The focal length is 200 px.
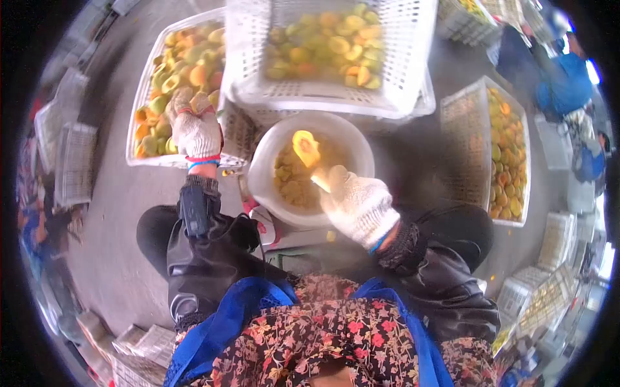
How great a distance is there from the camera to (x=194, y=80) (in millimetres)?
359

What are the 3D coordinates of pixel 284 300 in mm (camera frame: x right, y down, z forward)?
(-55, 164, 283)

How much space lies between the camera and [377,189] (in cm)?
27.6

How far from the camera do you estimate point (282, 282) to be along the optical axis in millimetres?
327

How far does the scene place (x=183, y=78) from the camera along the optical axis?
1.133 feet

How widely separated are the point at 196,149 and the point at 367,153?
1.195 ft

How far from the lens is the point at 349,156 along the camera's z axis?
0.549 metres

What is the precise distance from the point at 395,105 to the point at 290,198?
39.3 cm

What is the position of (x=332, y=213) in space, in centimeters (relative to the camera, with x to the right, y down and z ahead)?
(2.0, 2.2, 28.8)

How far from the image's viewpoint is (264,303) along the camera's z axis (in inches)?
10.69

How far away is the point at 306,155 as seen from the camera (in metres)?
0.272

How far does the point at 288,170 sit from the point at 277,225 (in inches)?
8.30

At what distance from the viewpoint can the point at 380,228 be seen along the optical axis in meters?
0.262

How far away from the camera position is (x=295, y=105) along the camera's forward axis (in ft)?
1.136

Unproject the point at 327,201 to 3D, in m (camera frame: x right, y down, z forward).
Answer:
(0.014, 0.005, 0.293)
